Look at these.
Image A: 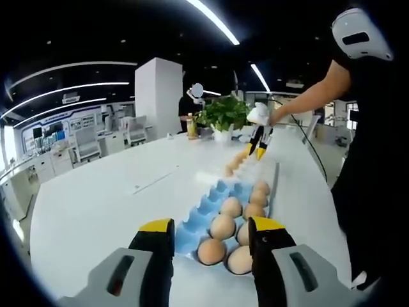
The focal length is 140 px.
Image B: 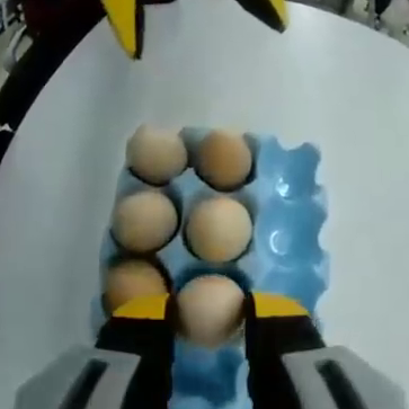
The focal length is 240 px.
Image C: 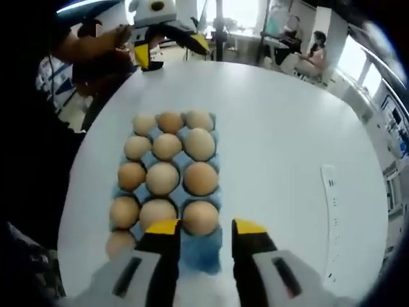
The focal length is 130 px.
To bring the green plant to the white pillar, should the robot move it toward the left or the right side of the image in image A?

left

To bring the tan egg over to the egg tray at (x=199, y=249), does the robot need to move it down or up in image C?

down

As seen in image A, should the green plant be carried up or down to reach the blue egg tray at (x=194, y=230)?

down

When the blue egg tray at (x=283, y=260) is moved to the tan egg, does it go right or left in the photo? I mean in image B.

left

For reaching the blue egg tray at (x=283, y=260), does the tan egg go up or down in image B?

down

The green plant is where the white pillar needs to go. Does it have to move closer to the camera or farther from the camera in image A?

closer

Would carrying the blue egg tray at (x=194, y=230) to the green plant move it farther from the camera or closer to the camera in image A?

farther

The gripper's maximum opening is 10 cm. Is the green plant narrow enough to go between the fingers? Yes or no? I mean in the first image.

No.

